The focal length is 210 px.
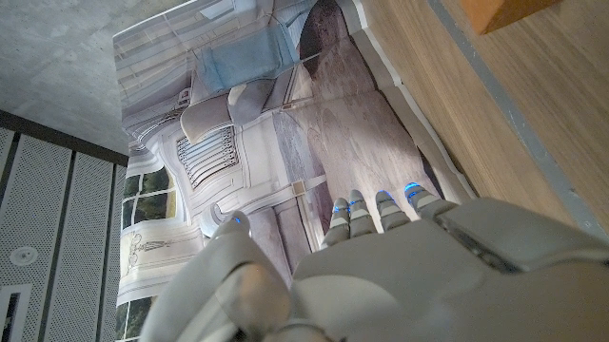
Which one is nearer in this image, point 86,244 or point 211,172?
point 211,172

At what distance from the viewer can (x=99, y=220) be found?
1155 millimetres

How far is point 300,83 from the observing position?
521 mm

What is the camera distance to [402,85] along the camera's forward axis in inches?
18.46

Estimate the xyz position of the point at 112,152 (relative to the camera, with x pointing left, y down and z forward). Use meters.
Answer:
(1.212, -0.168, 1.326)

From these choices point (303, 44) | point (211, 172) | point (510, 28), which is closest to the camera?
point (510, 28)

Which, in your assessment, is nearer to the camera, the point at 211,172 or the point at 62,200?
the point at 211,172

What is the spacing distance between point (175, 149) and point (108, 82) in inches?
28.60

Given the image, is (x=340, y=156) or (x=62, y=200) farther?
(x=62, y=200)

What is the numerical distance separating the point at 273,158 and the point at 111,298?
1.292m

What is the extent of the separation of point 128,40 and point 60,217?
2.889 ft

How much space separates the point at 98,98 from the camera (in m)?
1.010

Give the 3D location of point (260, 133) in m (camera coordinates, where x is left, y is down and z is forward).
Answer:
(0.104, -0.101, 0.483)

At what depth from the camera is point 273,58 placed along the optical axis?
2.212 feet

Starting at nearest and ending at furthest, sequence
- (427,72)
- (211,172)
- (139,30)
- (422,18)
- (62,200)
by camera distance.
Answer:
1. (422,18)
2. (427,72)
3. (211,172)
4. (139,30)
5. (62,200)

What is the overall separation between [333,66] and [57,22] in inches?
38.80

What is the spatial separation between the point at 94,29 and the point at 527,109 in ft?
4.008

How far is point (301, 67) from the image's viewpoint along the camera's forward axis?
570 millimetres

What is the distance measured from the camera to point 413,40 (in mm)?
362

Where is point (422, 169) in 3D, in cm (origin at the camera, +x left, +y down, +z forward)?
(-19.0, -1.8, 34.3)

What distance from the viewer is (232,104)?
56.0 cm

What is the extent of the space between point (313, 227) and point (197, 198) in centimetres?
34.2

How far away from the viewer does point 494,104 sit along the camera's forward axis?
22.7 cm
